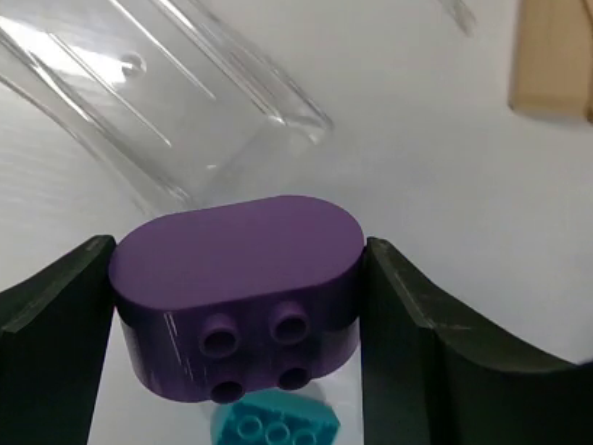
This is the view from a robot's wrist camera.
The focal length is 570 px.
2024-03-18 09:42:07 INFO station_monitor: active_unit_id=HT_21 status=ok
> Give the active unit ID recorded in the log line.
HT_21
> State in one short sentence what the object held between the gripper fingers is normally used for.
It is a toy building brick, used for joining with other bricks to build things.
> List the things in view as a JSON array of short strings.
["purple rounded brick", "black gripper fingers", "teal toy brick", "clear plastic container", "light brown wooden-looking object", "white surface"]
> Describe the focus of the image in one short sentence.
The image is somewhat soft, with the background blurrier than the object in the gripper.
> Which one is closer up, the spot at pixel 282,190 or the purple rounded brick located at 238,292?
Closer: the purple rounded brick located at 238,292
